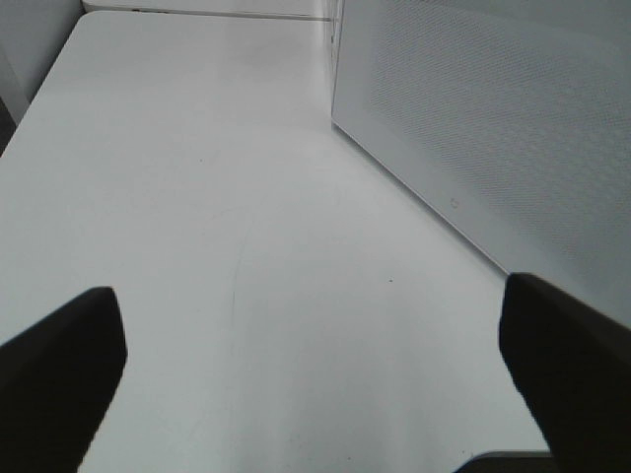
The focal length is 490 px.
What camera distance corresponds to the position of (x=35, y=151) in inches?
19.82

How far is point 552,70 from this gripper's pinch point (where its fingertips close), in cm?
23.6

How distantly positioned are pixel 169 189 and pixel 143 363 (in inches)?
6.96

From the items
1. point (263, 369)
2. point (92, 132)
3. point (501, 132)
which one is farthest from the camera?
point (92, 132)

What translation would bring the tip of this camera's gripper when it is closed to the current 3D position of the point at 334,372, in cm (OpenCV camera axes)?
(1.6, 8.6, 24.4)

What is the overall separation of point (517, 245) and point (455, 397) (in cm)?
12.0

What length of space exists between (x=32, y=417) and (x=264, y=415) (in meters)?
0.280

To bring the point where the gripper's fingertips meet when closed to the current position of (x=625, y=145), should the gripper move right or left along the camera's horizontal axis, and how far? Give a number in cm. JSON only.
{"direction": "right", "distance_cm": 16.2}

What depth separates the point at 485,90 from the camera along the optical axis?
1.075ft

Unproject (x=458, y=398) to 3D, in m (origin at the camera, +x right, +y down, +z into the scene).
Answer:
(0.106, 0.134, 0.357)

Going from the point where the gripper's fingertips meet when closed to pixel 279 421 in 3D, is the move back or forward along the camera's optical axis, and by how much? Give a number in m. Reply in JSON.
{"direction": "forward", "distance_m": 0.220}

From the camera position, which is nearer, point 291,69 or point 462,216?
point 462,216

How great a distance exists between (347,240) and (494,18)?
0.219 meters

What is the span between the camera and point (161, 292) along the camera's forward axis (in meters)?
0.403

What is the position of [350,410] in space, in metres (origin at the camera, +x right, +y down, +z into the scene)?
(0.026, 0.139, 0.348)

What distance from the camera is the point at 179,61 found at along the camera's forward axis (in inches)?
24.34

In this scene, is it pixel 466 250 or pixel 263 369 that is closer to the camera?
pixel 263 369

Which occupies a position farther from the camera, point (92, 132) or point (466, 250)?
point (92, 132)

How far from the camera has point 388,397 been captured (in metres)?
0.355

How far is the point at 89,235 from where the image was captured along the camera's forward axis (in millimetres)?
437

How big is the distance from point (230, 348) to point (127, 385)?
0.248 ft

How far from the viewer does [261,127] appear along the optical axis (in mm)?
543

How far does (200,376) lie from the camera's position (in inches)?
14.11

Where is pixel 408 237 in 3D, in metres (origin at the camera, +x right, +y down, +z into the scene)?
(0.088, 0.021, 0.450)

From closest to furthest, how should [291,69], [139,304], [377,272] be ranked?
[139,304], [377,272], [291,69]

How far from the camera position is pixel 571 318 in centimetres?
9.5

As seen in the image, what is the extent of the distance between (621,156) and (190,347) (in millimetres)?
310
